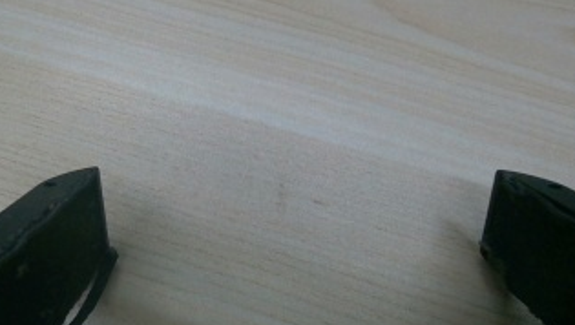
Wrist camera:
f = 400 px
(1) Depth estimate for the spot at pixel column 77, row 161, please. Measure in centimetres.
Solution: The depth is 10.6 cm.
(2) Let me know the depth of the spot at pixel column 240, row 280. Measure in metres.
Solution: Approximately 0.096 m.
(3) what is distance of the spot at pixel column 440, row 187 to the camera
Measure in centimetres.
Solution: That's 11.0 cm.
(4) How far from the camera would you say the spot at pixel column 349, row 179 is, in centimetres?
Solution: Its depth is about 10.9 cm.
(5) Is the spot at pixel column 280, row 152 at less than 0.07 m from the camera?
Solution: No
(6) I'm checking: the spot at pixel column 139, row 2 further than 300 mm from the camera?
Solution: No
